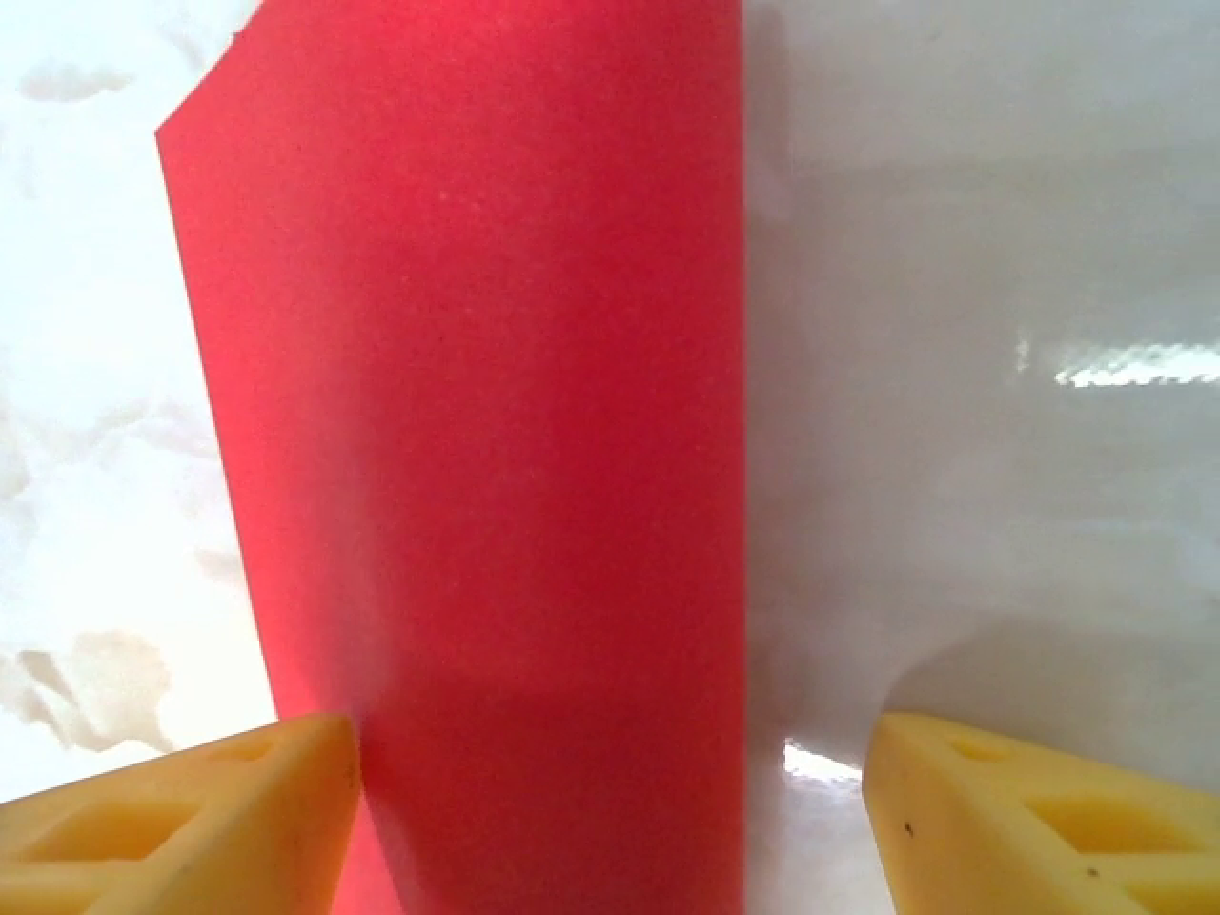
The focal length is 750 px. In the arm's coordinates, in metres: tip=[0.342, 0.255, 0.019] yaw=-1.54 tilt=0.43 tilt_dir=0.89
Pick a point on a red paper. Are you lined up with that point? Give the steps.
Red paper: at (460, 210)
Going straight down, the gripper lands at: (615, 748)
Offset right in the image: about -0.011 m
Offset up in the image: about 0.063 m
Image right, in the arm's axes = (cos(yaw), sin(yaw)) = (cos(-1.54), sin(-1.54)) = (0.031, -1.000)
Image up, in the arm's axes = (-sin(yaw), cos(yaw)) = (1.000, 0.031)
Move = offset right * image right + offset up * image up = -0.011 * (0.031, -1.000) + 0.063 * (1.000, 0.031) = (0.063, 0.013) m
New position = tip + move = (0.342, 0.255) + (0.063, 0.013) = (0.405, 0.268) m
Length of the move = sqrt(0.063^2 + 0.013^2) = 0.064 m
Lined up (within 0.02 m)? 0.064 >= 0.02, so no
